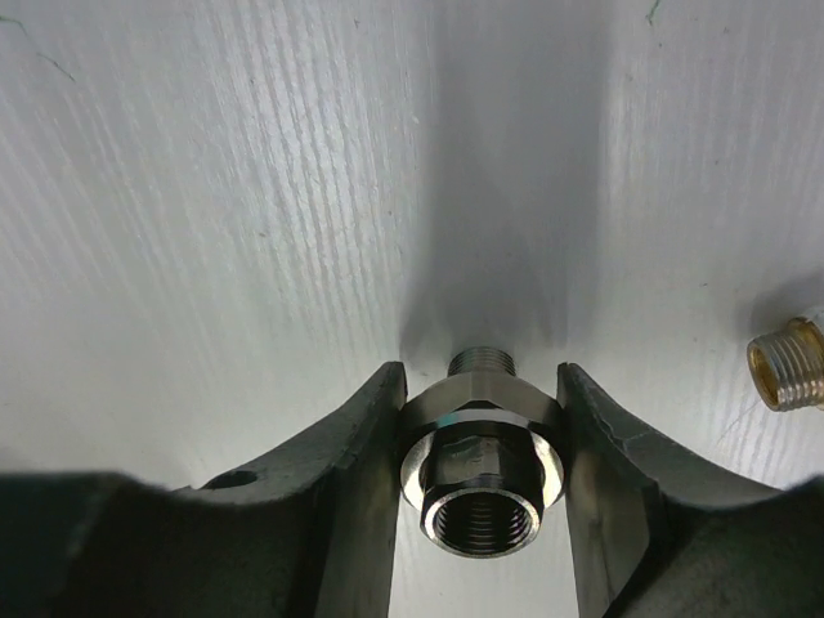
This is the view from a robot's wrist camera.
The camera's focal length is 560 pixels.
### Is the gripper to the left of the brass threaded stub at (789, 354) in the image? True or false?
True.

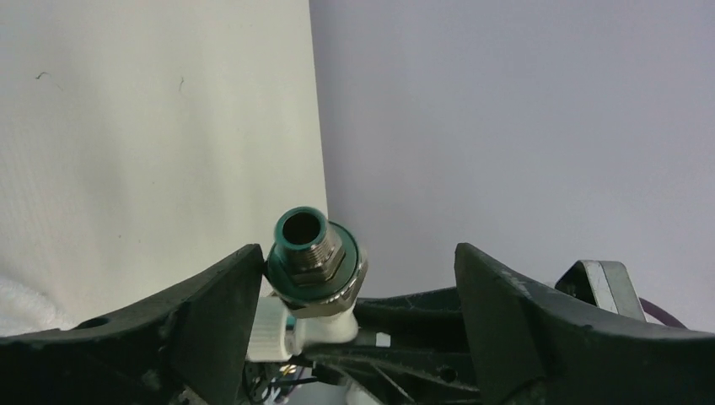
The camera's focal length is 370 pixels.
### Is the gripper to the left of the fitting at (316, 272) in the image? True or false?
False.

